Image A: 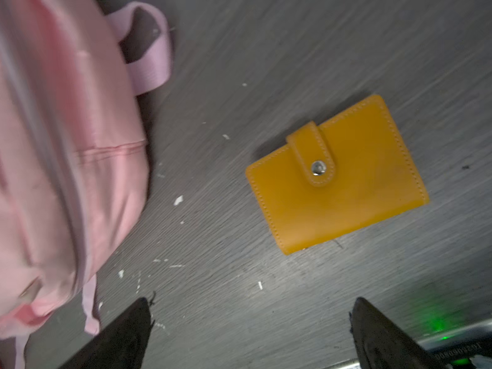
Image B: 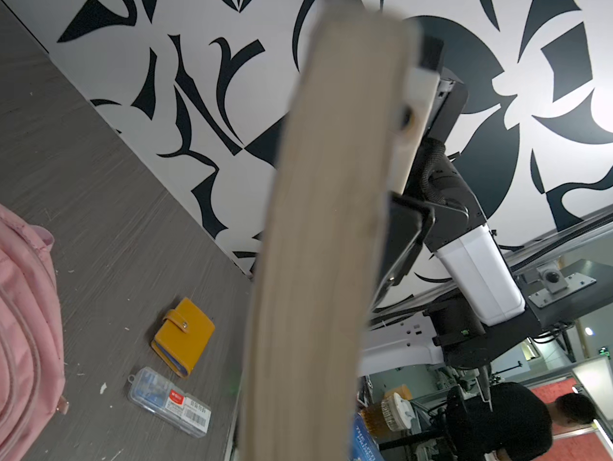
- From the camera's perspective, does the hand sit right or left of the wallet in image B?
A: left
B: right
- B: right
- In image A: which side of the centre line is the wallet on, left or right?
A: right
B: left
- A: right
